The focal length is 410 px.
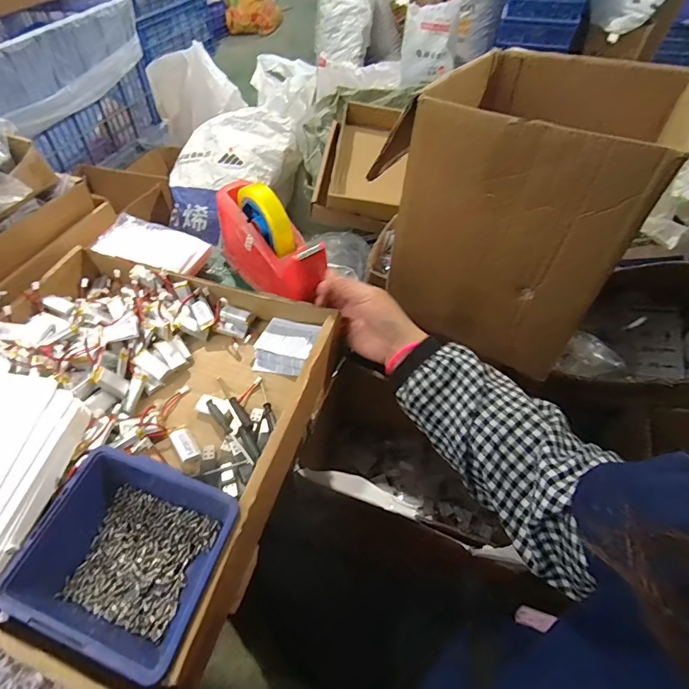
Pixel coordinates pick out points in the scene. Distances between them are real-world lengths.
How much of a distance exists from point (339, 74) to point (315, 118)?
29.1 cm

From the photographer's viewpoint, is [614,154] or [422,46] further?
[422,46]

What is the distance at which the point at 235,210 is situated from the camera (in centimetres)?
50.8

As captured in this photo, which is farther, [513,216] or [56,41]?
[56,41]

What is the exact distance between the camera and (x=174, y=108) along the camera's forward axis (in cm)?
163.3

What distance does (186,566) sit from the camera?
348mm

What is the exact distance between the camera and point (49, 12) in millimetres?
1331

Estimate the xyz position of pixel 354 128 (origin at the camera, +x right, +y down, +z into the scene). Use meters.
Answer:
(0.026, -0.609, 1.134)

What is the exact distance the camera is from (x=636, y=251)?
1.217 meters

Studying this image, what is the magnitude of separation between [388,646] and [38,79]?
1.531 meters

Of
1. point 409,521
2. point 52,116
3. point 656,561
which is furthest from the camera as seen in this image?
point 52,116

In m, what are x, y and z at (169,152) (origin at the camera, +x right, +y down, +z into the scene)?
(-0.696, -0.760, 1.543)

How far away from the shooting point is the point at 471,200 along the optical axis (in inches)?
20.47

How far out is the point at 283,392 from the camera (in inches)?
18.30

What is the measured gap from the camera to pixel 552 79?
680 mm

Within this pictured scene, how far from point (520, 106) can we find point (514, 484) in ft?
2.260

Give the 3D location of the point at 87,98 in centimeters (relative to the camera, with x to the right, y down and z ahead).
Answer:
(-83.1, -79.6, 122.6)

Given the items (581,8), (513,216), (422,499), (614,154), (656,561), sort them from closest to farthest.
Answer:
(656,561) → (614,154) → (513,216) → (422,499) → (581,8)

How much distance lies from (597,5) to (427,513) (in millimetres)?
2563

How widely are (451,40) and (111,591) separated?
9.224ft

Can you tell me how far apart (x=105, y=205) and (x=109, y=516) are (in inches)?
17.68

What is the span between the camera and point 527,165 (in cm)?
46.5
